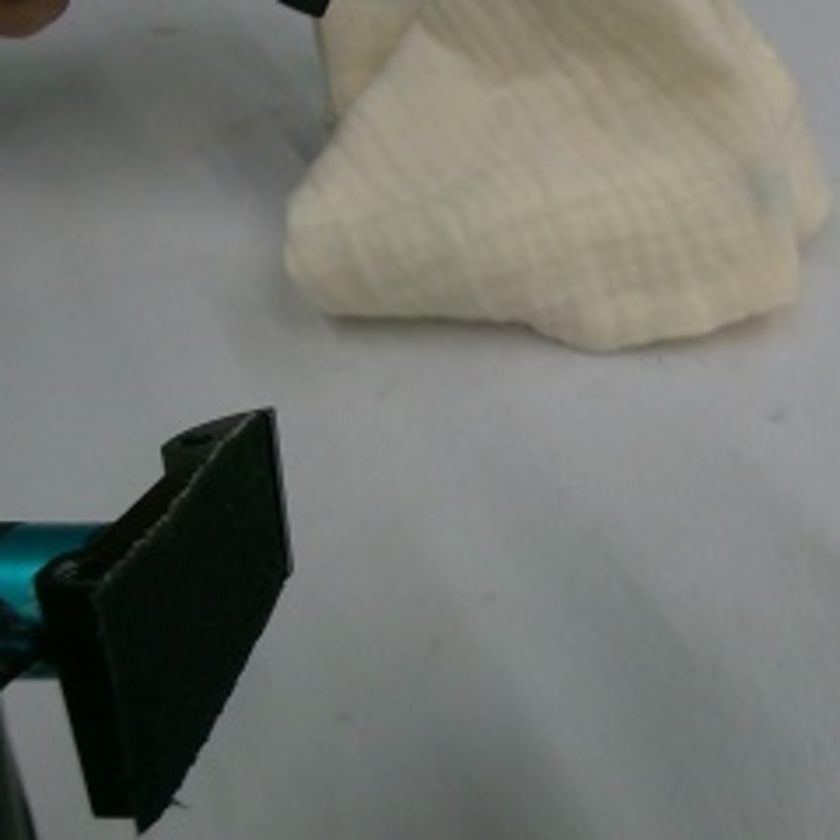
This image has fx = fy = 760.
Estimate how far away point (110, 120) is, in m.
0.27
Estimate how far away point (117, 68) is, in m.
0.30
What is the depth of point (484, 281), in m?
0.19
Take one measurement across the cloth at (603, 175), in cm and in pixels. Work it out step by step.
Actual span ≈ 14.2 cm
Endpoints: (309, 175), (824, 175)
Span in the image = 824 - 309 = 515 px
